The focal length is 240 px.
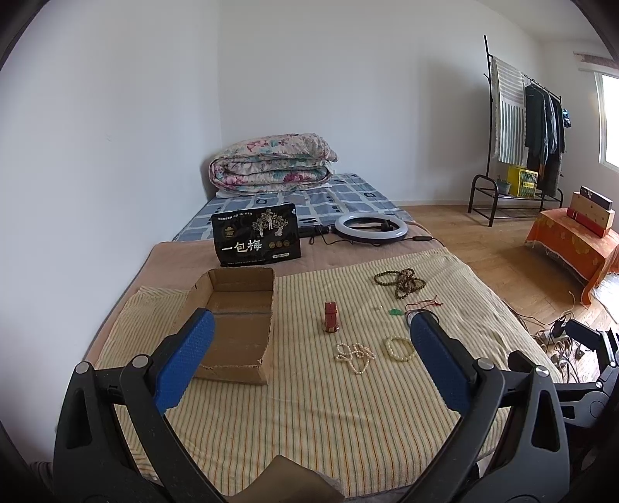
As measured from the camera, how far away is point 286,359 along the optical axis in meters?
0.371

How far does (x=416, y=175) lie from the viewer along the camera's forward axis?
1.885m

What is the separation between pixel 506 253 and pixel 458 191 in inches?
38.23

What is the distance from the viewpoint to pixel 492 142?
1.425 meters

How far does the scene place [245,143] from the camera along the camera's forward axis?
1253 mm

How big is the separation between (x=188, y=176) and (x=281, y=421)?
1132 mm

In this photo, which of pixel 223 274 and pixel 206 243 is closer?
pixel 223 274

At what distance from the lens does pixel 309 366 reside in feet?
1.174

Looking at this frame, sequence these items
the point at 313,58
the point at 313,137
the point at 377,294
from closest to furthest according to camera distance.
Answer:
the point at 377,294 → the point at 313,137 → the point at 313,58

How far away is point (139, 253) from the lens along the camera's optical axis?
63.6cm

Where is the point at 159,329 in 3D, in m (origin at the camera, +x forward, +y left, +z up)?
(0.411, 0.319, -0.181)

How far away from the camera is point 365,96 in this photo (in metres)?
1.560

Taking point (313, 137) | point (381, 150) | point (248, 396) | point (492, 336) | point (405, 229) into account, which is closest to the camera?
point (248, 396)

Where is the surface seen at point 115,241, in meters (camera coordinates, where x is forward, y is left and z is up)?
(0.518, 0.557, 0.008)

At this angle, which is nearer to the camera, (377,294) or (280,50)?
(377,294)

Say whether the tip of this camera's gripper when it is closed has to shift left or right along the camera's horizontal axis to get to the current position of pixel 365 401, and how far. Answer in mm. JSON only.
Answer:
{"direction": "right", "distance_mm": 81}

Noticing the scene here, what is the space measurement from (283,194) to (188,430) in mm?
1217

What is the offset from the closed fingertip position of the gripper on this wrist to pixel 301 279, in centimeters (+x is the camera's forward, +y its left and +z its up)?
(44.3, 2.1, -5.1)

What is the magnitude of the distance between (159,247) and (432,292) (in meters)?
0.857

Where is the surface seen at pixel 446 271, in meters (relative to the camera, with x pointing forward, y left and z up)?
(0.556, -0.360, -0.071)

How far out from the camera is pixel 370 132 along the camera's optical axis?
66.94 inches

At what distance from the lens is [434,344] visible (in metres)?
0.083

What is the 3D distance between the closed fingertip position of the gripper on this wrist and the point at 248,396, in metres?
0.282

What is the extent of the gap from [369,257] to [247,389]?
472 millimetres

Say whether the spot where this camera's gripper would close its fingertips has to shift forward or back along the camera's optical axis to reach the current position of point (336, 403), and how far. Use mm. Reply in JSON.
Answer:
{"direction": "forward", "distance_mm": 164}

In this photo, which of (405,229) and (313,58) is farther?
(313,58)

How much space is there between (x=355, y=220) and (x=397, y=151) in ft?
4.117
